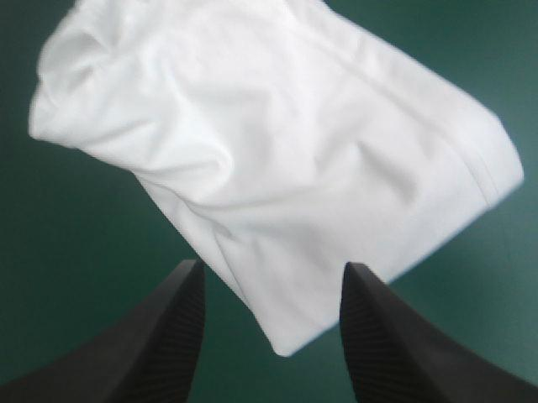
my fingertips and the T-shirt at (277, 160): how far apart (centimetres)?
Distance is 14.1 centimetres.
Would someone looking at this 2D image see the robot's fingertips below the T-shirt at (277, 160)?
Yes.
